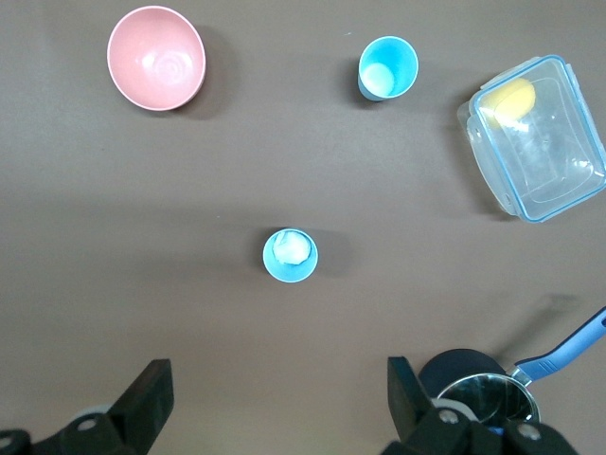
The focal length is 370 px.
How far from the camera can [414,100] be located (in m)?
0.545

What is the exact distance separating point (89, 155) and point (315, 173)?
0.354 meters

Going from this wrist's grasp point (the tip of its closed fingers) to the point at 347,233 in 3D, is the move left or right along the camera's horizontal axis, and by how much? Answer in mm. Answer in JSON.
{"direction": "right", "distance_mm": 78}

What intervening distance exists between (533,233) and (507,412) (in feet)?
0.963

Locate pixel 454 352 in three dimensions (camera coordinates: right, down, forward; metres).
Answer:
(0.248, 0.206, 0.609)

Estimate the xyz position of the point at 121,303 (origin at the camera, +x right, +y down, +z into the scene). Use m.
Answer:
(-0.308, 0.125, 0.610)

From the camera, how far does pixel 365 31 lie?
20.84 inches

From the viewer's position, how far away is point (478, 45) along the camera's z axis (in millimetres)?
530

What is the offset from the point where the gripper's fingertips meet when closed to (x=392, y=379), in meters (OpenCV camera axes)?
(0.044, -0.003, -0.025)

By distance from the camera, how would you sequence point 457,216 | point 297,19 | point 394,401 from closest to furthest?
point 394,401 → point 297,19 → point 457,216

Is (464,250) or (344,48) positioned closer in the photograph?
(344,48)

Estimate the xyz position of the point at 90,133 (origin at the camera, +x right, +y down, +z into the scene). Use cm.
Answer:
(-33.2, -14.8, 56.1)

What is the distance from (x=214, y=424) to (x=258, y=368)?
0.138 m

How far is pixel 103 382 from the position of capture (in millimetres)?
637

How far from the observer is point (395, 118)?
550 mm

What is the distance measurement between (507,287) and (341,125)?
37.5cm

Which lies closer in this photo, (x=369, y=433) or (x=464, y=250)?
(x=464, y=250)

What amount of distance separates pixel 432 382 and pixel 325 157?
15.29 inches

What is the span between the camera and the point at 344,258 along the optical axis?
1.938 feet

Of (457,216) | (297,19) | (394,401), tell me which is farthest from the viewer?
(457,216)

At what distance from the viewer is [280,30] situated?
53.1cm

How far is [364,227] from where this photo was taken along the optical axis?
58.1 centimetres

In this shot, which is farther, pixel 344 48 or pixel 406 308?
pixel 406 308

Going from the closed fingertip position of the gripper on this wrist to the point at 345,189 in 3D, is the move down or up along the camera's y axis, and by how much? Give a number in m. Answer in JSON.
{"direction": "up", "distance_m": 0.122}

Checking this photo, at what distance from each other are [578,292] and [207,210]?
2.018ft

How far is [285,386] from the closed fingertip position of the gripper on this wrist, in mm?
515

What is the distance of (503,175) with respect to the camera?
1.612 ft
